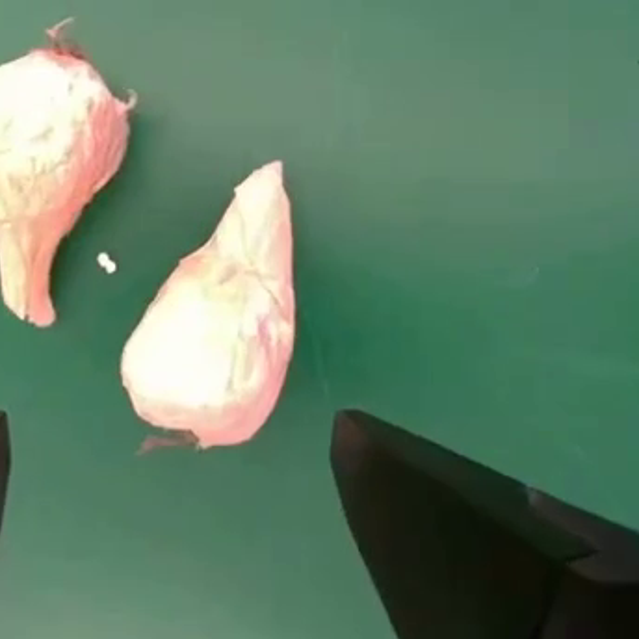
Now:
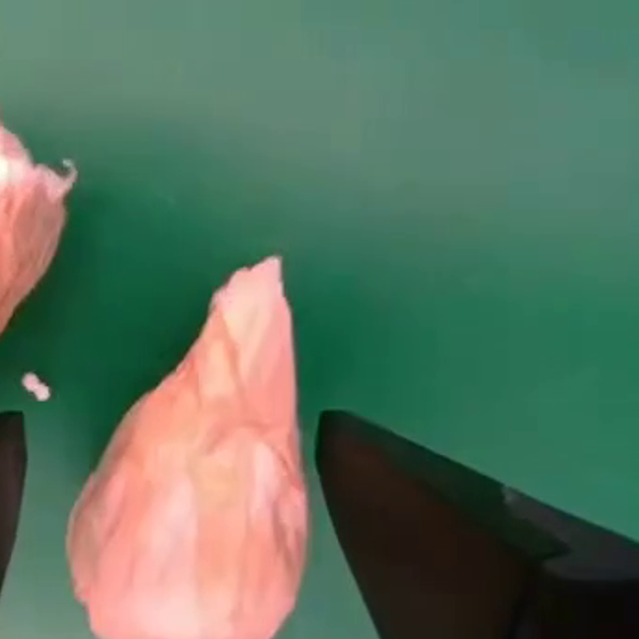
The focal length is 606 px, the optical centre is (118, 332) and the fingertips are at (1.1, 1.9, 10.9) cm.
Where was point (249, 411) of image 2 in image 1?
[252, 265]
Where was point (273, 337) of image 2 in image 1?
[273, 217]
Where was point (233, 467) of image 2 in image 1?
[235, 293]
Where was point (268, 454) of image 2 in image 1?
[264, 293]
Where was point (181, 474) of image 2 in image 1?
[197, 296]
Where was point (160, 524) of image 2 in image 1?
[179, 325]
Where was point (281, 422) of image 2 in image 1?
[276, 277]
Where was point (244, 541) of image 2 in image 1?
[236, 338]
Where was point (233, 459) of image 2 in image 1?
[235, 289]
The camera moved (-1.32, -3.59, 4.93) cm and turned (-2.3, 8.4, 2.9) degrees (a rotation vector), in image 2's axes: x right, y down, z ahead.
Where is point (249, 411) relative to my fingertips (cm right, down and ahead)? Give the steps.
Match in image 1: (252, 265)
Lens distortion: small
With the camera's turn undone = (252, 265) rotated by (2.3, -8.4, -2.9) degrees = (158, 237)
Disparity in y = 237 - 411 = -174 px
Pixels from centre = 237 - 332 = -95 px
Depth = (focal length · move down - pixels from centre · move ahead) / disparity = (606 · (-3.59) - (-95) · 4.93) / (-174) = (-2175.54 - (-468.35)) / (-174) = -1707.19 / (-174) = 9.8 cm
Right of the camera = (x - centre x) · depth / focal length = (249 - 118) · 9.8 / 606 = 2.1 cm
Down from the camera = (y - centre y) · depth / focal length = (411 - 332) · 9.8 / 606 = 1.3 cm
Offset = (right, down, depth) - fingertips = (2.1, 1.3, 9.8) - (1.1, 1.9, 10.9) = (1.0, -0.6, -1.1) cm
Between the fingers? yes
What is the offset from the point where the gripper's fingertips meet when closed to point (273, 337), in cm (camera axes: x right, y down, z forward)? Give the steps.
Match in image 1: (273, 217)
Lens distortion: small
With the camera's turn undone = (273, 217) rotated by (2.3, -8.4, -2.9) degrees = (176, 189)
Disparity in y = 189 - 337 = -148 px
Pixels from centre = 189 - 332 = -143 px
Depth = (focal length · move down - pixels from centre · move ahead) / disparity = (606 · (-3.59) - (-143) · 4.93) / (-148) = (-2175.54 - (-704.99)) / (-148) = -1470.55 / (-148) = 9.9 cm
Right of the camera = (x - centre x) · depth / focal length = (273 - 118) · 9.9 / 606 = 2.5 cm
Down from the camera = (y - centre y) · depth / focal length = (337 - 332) · 9.9 / 606 = 0.1 cm
Offset = (right, down, depth) - fingertips = (2.5, 0.1, 9.9) - (1.1, 1.9, 10.9) = (1.4, -1.8, -1.0) cm
Between the fingers? no
